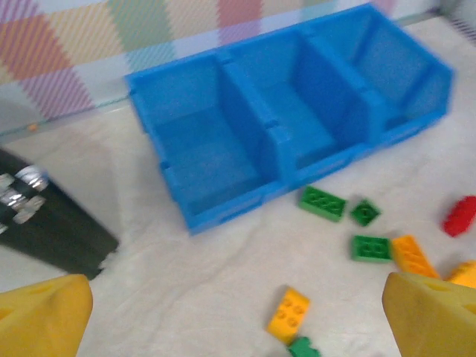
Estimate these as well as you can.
1. A snug case is made for the blue bin near (250,119) and another for the green brick near (320,202). Which case should the gripper reach for to store the green brick near (320,202), the smaller box or the bigger box?
the smaller box
2. An arrow drawn on the photo from the red lego near (462,216) to the green brick near (320,202) points which way horizontally, left or right?
left
3. After a vertical flip of this frame, where would the red lego near (462,216) appear: right or left?
right
4. Sorting by position in the frame with the lowest in the image listed first, which of the green brick near (320,202) or the yellow brick near (286,321) comes first?
the yellow brick
5. Would placing the green brick near (320,202) require more free space than placing the blue bin near (250,119)?
no
